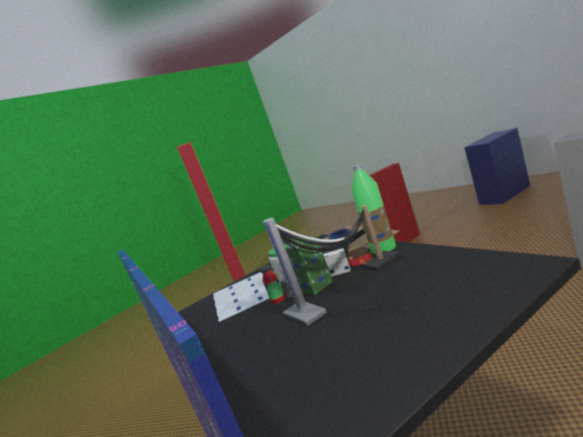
### Depth of the can at (x=358, y=256) from the viewer (centimetres)? A rough figure will do.
122 cm

### Quick sanity check: the bottle at (x=272, y=285) more than 200 cm out from the camera?
no

### Is the spot at (x=409, y=356) or is the spot at (x=341, y=255) the farther one from the camera?
the spot at (x=341, y=255)

### Give me the range from the camera to the box at (x=337, y=262). Measure in centimetres. A rough figure will do.
121 cm

